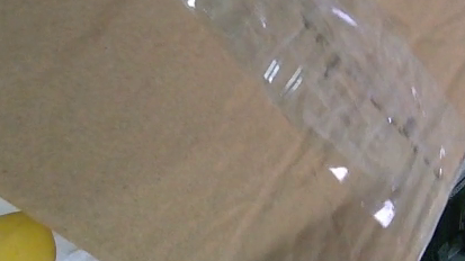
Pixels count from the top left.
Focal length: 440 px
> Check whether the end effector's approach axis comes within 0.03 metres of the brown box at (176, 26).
No
